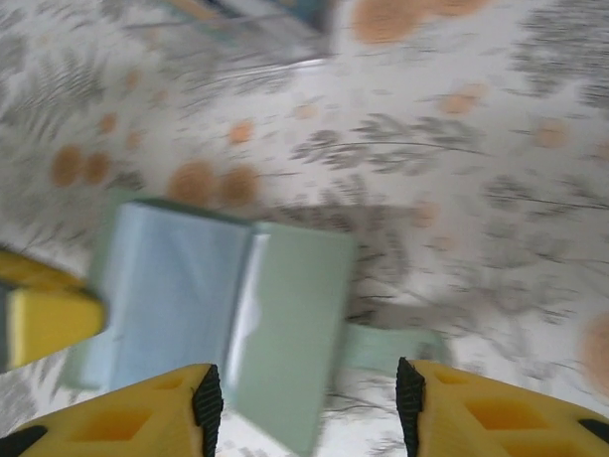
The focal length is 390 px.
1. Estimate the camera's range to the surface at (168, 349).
0.196m
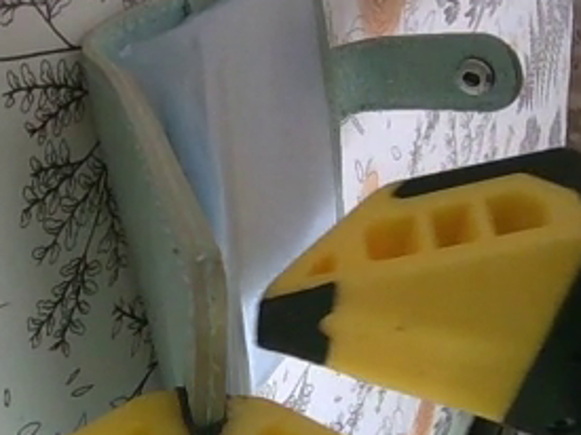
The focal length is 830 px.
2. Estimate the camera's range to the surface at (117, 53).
0.140m
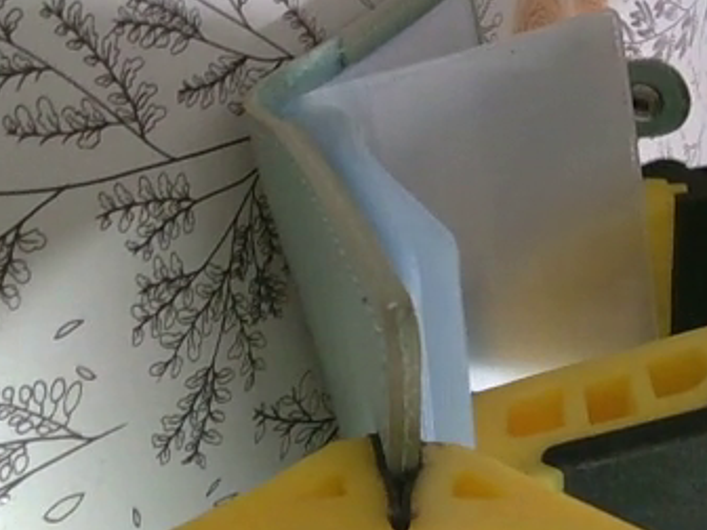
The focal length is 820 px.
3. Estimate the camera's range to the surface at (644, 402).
0.124m
